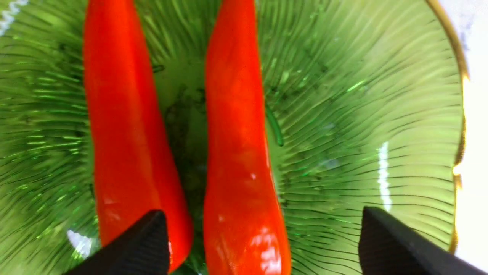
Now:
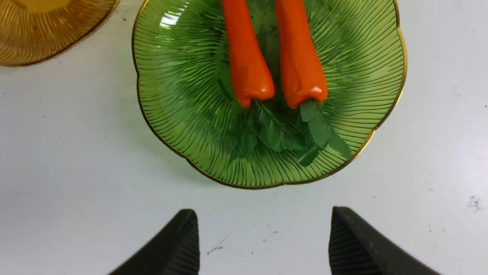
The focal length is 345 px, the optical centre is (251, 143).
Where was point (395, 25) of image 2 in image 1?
[451, 154]
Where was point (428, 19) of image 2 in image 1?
out of view
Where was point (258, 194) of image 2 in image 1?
out of view
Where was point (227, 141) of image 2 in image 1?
out of view
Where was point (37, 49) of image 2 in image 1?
out of view
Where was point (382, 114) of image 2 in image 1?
out of view
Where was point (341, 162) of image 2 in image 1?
out of view
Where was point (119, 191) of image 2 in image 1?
out of view
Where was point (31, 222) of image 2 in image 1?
out of view
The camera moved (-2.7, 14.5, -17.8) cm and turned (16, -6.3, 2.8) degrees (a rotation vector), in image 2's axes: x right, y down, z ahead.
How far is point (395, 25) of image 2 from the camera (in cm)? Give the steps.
Match in image 1: (451, 154)
Lens distortion: small
With the camera's turn undone = (451, 154) rotated by (-16, 6.3, -2.8) degrees = (520, 246)
Shift in y = 246 − 25 = 221 px
Pixels from centre = 246 − 143 = 103 px
Depth = (focal length × move down − pixels from centre × move ahead) / shift = (345 × 14.5 − 103 × (-17.8)) / 221 = (5002.5 − (-1833.4)) / 221 = 6835.9 / 221 = 30.9 cm
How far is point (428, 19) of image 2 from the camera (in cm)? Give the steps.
Match in image 1: out of view, so can't triangulate
Estimated depth ≈ 34.6 cm
